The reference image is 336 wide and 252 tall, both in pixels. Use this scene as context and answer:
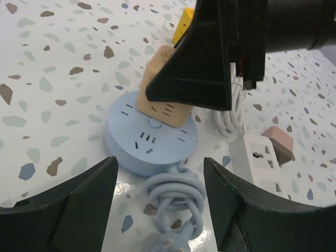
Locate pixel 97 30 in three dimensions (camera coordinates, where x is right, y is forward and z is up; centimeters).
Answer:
(-11.2, 30.7, 14.7)

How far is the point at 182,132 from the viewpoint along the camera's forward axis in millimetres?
217

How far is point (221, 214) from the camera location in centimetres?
10.0

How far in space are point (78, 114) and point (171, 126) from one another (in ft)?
0.352

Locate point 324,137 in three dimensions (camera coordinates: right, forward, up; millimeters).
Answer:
(295, 389, -19)

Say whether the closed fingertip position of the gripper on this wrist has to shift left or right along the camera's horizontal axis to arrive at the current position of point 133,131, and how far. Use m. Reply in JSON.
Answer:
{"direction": "left", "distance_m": 0.028}

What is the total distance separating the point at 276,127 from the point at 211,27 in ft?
0.774

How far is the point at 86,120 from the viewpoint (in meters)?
0.230

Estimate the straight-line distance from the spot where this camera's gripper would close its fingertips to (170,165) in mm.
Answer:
50

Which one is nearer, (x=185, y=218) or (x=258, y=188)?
(x=258, y=188)

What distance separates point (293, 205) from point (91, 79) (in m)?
0.256

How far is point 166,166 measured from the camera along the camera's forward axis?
19.5cm

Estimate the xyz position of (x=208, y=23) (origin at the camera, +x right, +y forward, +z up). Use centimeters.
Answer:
(2.3, 12.6, 6.4)

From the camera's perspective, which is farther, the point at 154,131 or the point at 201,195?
the point at 154,131

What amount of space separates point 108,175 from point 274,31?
0.143m

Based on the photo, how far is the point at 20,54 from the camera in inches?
9.46

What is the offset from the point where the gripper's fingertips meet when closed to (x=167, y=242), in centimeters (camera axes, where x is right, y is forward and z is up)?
(0.5, 1.4, -6.7)

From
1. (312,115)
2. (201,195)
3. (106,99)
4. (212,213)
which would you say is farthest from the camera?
(312,115)

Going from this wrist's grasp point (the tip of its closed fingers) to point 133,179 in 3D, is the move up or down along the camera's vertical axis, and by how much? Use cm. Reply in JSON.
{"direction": "down", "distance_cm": 3.1}

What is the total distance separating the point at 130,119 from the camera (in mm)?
207

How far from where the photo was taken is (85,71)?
263mm

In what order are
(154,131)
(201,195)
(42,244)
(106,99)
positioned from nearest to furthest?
1. (42,244)
2. (201,195)
3. (154,131)
4. (106,99)

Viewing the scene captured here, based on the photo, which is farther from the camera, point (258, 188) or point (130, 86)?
point (130, 86)

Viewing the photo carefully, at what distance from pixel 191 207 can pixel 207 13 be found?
151 millimetres

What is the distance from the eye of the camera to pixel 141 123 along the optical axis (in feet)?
0.681

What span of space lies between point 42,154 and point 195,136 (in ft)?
0.508

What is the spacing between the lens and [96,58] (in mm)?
279
